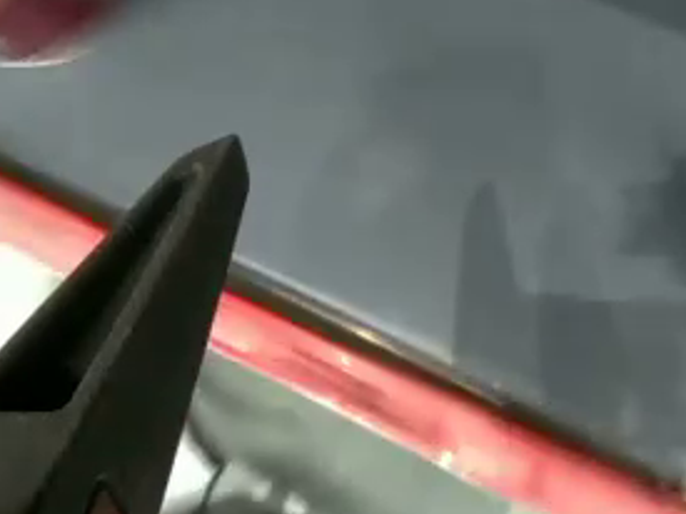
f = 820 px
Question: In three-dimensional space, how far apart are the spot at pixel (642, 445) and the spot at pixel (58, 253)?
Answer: About 21.5 centimetres apart.

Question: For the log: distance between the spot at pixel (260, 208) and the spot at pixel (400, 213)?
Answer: Best guess: 5.0 centimetres.

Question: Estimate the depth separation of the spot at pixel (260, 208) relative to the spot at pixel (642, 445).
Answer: That's about 4.0 centimetres.

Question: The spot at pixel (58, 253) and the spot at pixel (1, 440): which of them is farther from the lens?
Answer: I think the spot at pixel (58, 253).

